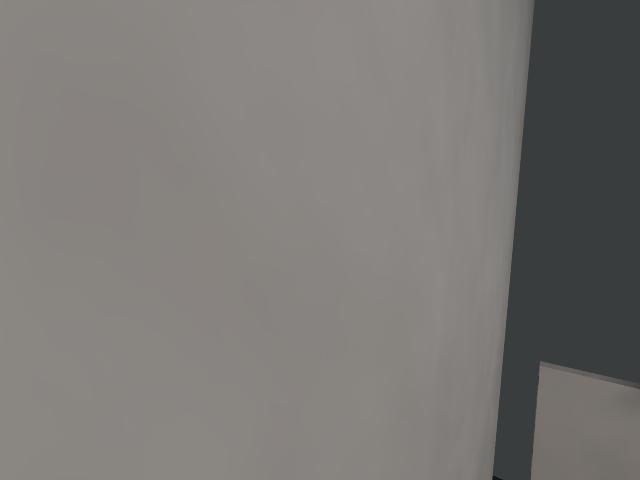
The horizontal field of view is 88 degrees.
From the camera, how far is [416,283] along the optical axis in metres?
0.34

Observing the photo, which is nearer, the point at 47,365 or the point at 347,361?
the point at 47,365

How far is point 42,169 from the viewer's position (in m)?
0.08

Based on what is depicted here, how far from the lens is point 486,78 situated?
61.4 cm

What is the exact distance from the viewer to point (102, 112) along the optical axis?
8.9cm

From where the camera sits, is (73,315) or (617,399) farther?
(617,399)

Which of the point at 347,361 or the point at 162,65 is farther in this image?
the point at 347,361

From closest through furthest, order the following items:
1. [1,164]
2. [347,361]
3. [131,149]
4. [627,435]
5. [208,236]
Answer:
1. [1,164]
2. [131,149]
3. [208,236]
4. [347,361]
5. [627,435]

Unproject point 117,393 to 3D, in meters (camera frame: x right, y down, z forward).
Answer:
(-0.060, 0.046, 0.098)

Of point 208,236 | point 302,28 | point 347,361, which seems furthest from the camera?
point 347,361

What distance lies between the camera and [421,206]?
33.4cm

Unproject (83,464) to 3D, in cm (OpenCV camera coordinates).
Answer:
(-6.6, 6.2, 9.1)

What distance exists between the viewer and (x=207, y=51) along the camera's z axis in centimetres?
11.5

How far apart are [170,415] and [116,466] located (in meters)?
0.02

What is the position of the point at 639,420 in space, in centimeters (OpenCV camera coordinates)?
(123.8, 69.9, 127.5)

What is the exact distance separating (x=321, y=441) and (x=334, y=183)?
0.16 meters

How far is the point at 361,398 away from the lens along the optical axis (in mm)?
245

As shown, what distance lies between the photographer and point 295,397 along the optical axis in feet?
0.57

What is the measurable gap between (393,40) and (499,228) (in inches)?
36.56

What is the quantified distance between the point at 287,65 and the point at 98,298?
0.399 ft

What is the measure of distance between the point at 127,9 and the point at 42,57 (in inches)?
1.12

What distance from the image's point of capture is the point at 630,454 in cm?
127.9

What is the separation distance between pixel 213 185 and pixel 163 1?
0.188ft
